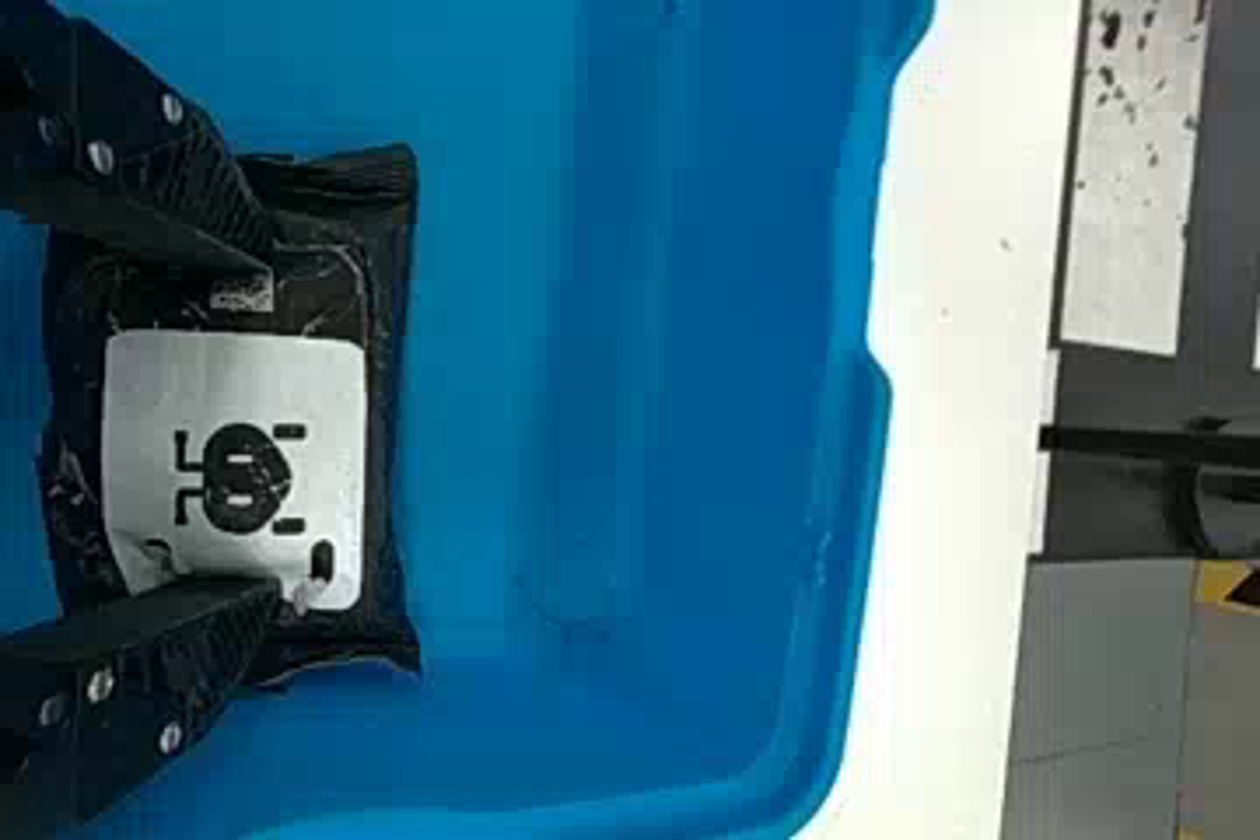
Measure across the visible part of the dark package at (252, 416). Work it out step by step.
Real size ≈ 7.2 cm
Endpoints: (53, 418), (393, 416)
Apparent size = √((393 - 53)² + (418 - 416)²) = 340 px
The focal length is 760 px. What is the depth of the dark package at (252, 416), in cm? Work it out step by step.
Distance = focal length · real size / apparent size = 760 · 7.2 / 340 = 16.1 cm
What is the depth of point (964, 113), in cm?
27.4
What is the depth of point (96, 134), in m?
0.113
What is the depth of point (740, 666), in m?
0.182
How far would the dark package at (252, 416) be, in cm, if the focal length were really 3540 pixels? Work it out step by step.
Distance = focal length · real size / apparent size = 3540 · 7.2 / 340 = 75.0 cm
